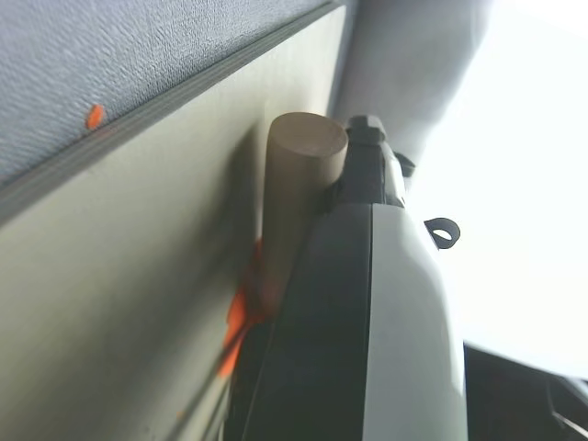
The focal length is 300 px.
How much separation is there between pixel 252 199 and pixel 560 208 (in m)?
0.357

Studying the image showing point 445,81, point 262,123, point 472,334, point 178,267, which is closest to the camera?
point 178,267

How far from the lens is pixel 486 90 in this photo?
25.4 cm

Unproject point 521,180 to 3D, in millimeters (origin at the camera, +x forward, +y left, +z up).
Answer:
(309, -215, 54)

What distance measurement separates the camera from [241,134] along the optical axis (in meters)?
0.091

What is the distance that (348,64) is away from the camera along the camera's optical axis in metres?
0.265

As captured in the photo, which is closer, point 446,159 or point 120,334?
point 120,334

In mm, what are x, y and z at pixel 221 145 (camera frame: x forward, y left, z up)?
(81, 26, 24)

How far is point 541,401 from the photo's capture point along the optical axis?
47.0 centimetres

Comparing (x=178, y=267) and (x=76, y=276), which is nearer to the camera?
(x=76, y=276)

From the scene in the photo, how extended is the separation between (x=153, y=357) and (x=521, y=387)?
627 millimetres

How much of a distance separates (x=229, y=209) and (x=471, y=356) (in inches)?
24.49

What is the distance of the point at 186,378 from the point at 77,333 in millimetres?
71

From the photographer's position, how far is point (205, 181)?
7.9 centimetres

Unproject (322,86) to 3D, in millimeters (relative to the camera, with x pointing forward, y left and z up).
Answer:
(173, -3, 85)

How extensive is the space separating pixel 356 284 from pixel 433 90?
0.851 ft

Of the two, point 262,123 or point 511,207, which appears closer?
point 262,123

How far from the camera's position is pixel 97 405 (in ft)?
0.206

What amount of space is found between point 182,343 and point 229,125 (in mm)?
71

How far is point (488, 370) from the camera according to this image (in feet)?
1.787

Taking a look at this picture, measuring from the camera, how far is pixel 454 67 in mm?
244

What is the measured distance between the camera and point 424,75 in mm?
254

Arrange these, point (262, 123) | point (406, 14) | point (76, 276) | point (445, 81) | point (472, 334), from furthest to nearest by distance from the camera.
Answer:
point (472, 334) → point (445, 81) → point (406, 14) → point (262, 123) → point (76, 276)
